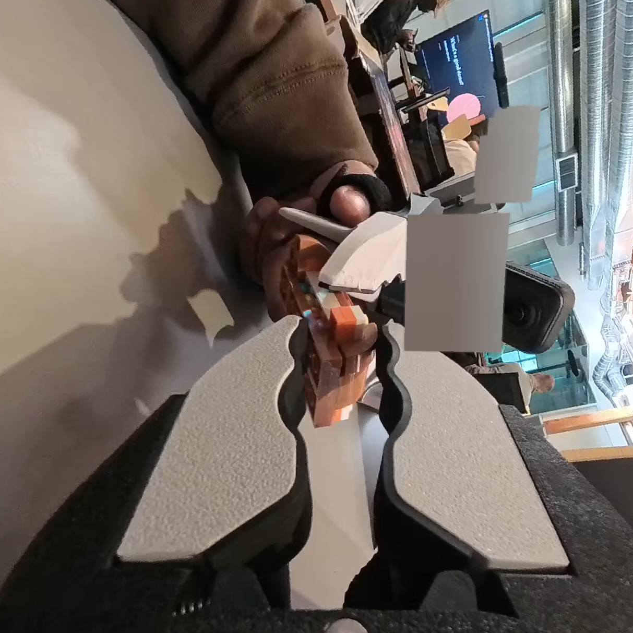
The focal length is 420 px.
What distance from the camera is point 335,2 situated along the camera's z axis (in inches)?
65.16

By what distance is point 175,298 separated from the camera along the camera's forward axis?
0.214m

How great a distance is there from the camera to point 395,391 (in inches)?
3.79

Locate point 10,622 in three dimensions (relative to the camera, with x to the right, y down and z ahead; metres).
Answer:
(-0.039, 0.041, 0.054)

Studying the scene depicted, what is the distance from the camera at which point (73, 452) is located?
0.471 feet

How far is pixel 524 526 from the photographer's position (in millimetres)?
62

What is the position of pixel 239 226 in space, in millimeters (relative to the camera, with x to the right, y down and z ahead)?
(-48, -56, 295)

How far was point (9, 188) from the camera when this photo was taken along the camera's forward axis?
0.157m

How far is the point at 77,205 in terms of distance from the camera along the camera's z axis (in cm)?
18.0

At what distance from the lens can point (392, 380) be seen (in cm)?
9.9

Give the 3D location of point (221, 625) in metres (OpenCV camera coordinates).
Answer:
(-0.011, 0.038, 0.049)

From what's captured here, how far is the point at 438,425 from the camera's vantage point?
0.277 ft
